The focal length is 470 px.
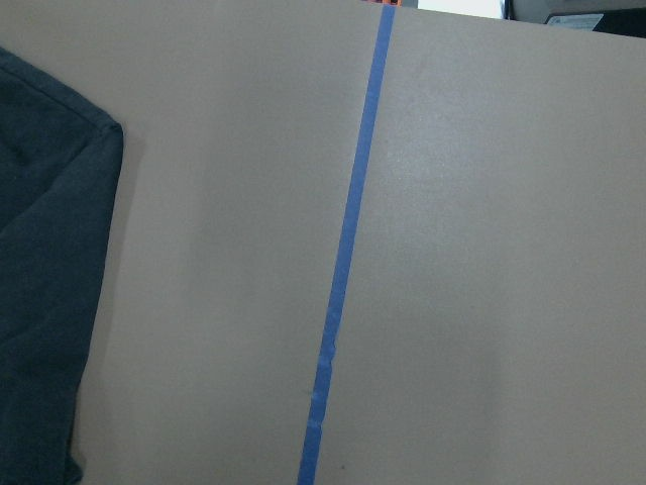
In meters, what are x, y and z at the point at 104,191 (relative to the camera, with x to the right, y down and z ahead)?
(-0.156, -0.035, 0.332)

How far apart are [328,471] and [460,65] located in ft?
1.005

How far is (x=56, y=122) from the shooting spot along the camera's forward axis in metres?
0.350

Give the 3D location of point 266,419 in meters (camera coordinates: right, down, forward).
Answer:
(-0.036, 0.112, 0.292)

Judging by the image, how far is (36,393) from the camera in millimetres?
295

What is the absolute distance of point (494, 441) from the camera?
0.288 metres

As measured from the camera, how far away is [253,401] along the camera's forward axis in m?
0.295

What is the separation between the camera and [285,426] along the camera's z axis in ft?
0.954

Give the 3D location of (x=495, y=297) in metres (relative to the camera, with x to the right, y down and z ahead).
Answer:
(0.114, 0.038, 0.313)

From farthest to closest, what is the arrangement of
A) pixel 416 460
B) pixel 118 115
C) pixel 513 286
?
1. pixel 118 115
2. pixel 513 286
3. pixel 416 460

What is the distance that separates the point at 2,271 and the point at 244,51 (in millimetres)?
237

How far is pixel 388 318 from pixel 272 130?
6.36 inches

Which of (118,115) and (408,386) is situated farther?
(118,115)

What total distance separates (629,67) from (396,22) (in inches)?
7.28

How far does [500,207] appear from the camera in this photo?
0.331 meters

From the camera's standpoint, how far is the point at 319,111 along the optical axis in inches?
13.91

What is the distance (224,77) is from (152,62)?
0.195ft

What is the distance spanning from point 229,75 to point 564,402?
0.330 metres

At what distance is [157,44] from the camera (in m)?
0.371

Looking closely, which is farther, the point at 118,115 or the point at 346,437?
the point at 118,115

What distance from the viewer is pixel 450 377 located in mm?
299

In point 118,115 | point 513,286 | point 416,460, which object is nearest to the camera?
point 416,460

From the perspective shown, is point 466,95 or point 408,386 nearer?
point 408,386
